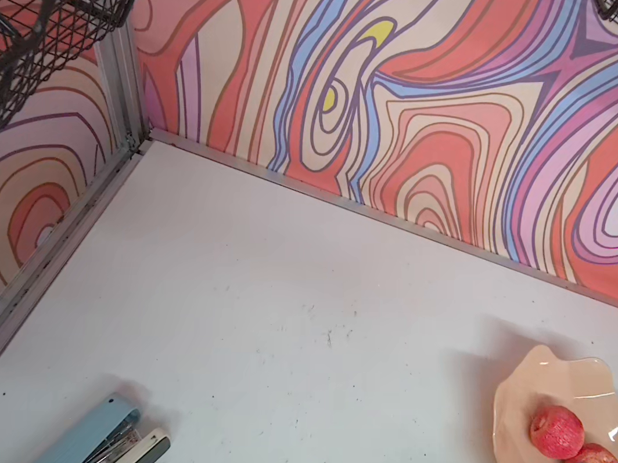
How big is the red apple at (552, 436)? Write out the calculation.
Physical span ~ 5.9 cm
Edge pixels: (539, 450), (575, 414)
Span in pixels = sqrt((575 - 539)**2 + (450 - 414)**2) = 51 px
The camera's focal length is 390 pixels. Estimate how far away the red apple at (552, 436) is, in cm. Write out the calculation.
Depth = focal length * physical span / span in pixels = 390 * 5.9 / 51 = 45.1 cm
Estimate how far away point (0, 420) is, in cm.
34.6
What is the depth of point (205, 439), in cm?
38.9
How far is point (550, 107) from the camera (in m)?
0.49
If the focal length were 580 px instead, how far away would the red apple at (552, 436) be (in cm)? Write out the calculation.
Depth = focal length * physical span / span in pixels = 580 * 5.9 / 51 = 67.1 cm
